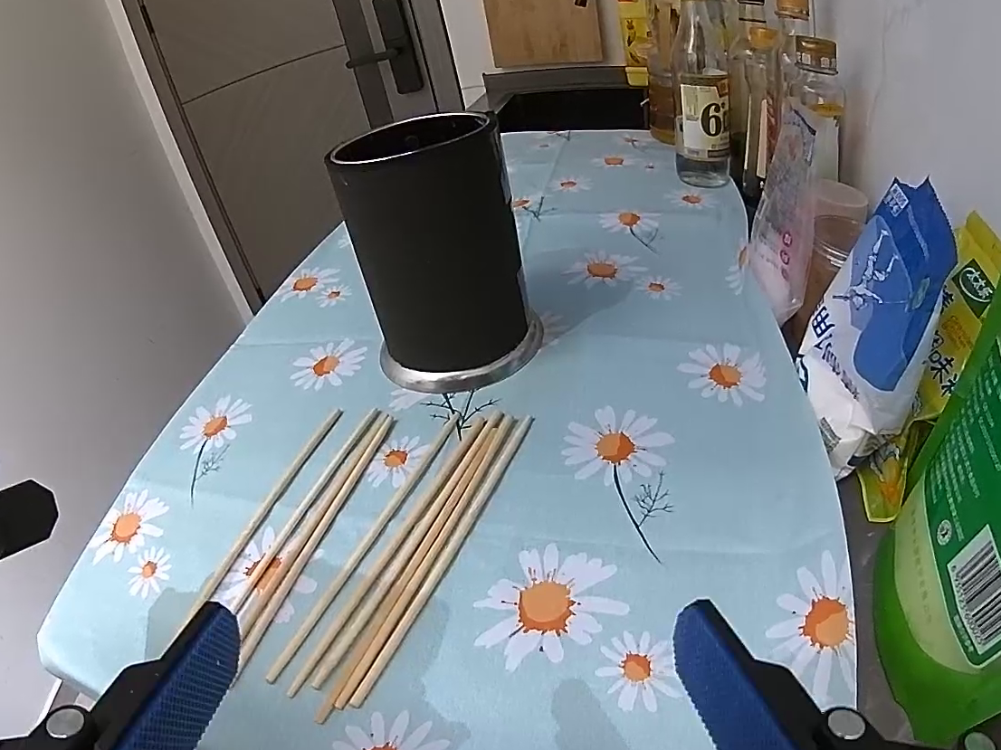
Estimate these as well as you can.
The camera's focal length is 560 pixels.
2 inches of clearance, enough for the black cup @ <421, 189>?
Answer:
nope
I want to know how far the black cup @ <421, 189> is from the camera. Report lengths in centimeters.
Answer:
approx. 27.6 centimeters
